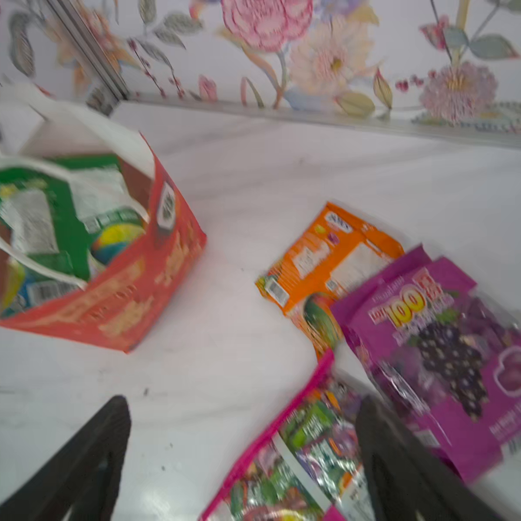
> As the camera sees it, on which side, right or left, is the small orange packet at (342, 250) free to be touched without a sideways swipe also catching the large magenta snack packet at (478, 386)?
left
> To stack the small orange packet at (342, 250) on top of the large magenta snack packet at (478, 386), which way across the picture must the small orange packet at (342, 250) be moved, right or left?
right
> If the two were slid sideways, each keeping its distance from the camera, until they overlapped in the picture, which of the large magenta snack packet at (478, 386) or the small orange packet at (342, 250) would be on top?
the large magenta snack packet
> If you set aside whichever of the large magenta snack packet at (478, 386) and the small orange packet at (342, 250) is farther from the camera, is the small orange packet at (342, 250) what remains?
no
> Scanning the photo from top to bottom, do you reach the large magenta snack packet at (478, 386) after the small orange packet at (342, 250)?
yes
